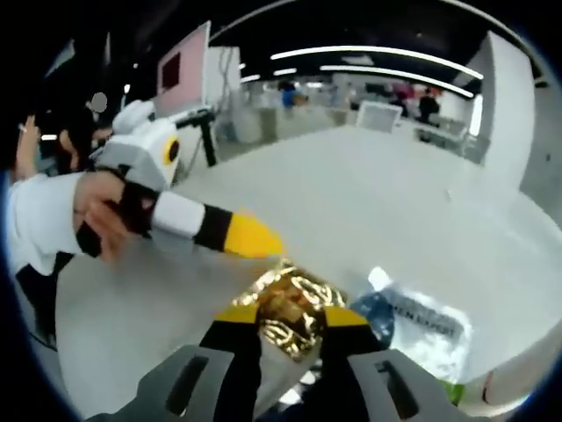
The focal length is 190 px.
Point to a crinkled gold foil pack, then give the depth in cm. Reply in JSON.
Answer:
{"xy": [290, 312], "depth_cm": 11.9}

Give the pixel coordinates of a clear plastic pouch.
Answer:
[421, 330]

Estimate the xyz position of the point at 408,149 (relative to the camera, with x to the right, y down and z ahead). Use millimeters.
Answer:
(389, -236, 506)

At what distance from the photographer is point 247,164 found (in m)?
0.368

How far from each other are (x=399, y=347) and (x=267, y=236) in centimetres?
12.0

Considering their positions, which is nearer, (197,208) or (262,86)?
(197,208)

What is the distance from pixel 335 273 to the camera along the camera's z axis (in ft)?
0.481

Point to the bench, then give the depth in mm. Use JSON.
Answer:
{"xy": [395, 202], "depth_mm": 233}

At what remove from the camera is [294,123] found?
2336mm

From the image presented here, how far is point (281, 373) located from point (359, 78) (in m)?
3.842

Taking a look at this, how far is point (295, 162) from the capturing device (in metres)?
0.365

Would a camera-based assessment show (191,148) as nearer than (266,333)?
No

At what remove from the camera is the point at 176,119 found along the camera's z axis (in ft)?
0.980

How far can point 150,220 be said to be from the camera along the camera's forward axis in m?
0.094

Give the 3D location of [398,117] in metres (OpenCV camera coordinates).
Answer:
(0.945, -0.913, 1.294)

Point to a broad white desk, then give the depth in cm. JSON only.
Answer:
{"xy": [369, 193], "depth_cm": 25.3}

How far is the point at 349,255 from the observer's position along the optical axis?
162 millimetres

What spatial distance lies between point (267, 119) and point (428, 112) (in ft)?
9.469

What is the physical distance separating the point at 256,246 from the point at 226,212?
30mm

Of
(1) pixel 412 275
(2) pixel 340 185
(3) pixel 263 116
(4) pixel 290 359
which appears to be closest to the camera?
(4) pixel 290 359

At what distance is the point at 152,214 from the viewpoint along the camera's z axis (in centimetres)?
9.3
